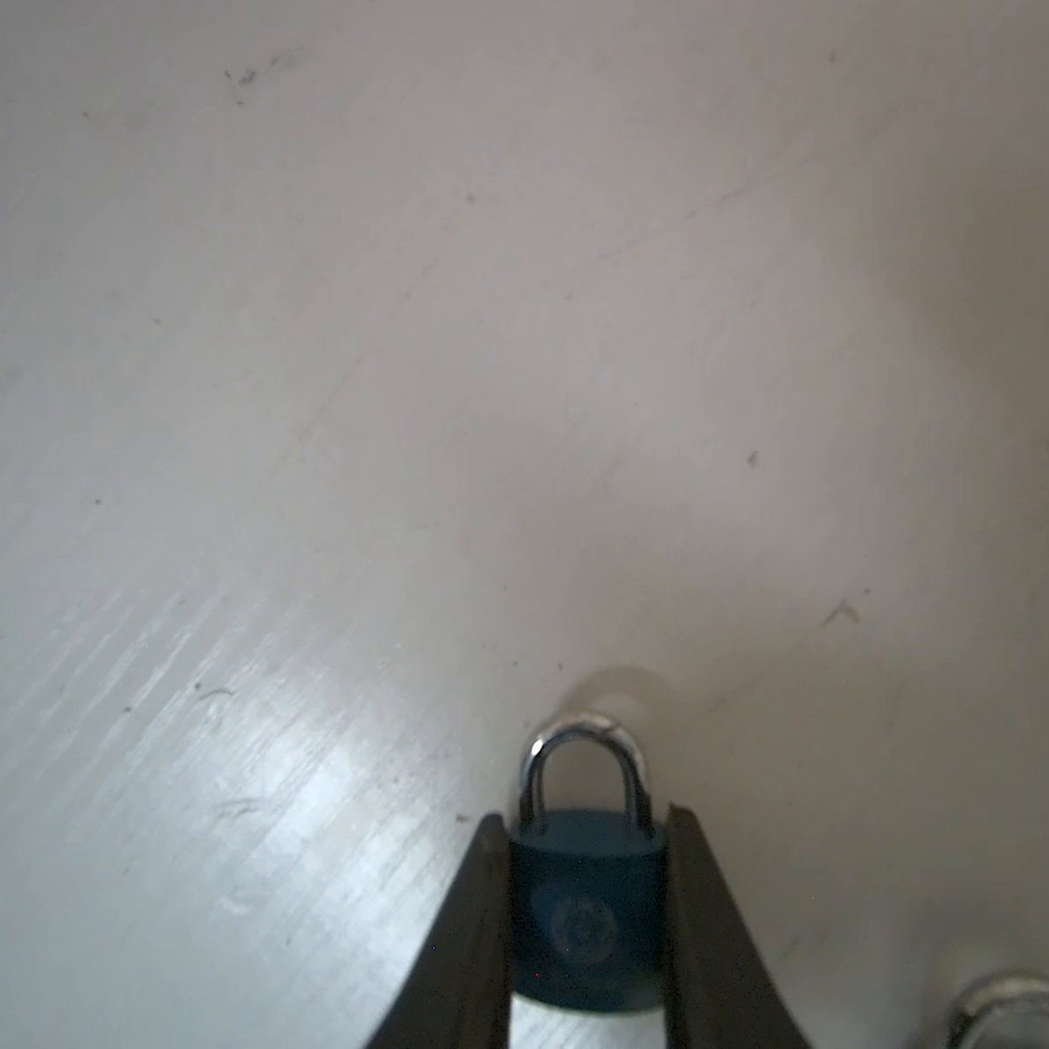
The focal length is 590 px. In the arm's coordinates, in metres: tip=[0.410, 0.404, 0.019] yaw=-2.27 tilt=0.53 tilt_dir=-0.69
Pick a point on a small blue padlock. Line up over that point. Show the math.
Small blue padlock: pixel (588, 868)
Where the gripper would land: (583, 845)
Error right in the picture ≈ 0.001 m
Error up in the picture ≈ 0.002 m
Picture right, in the arm's axes = (cos(yaw), sin(yaw)) = (cos(-2.27), sin(-2.27)) = (-0.644, -0.765)
Picture up, in the arm's axes = (-sin(yaw), cos(yaw)) = (0.765, -0.644)
Move = error right × picture right + error up × picture up = 0.001 × (-0.644, -0.765) + 0.002 × (0.765, -0.644) = (0.001, -0.002) m
New position = tip + move = (0.410, 0.404) + (0.001, -0.002) = (0.411, 0.402) m
Length of the move = √(0.001² + (-0.002)²) = 0.002 m
Lined up to begin with (within 0.02 m)? 0.002 < 0.02, so yes
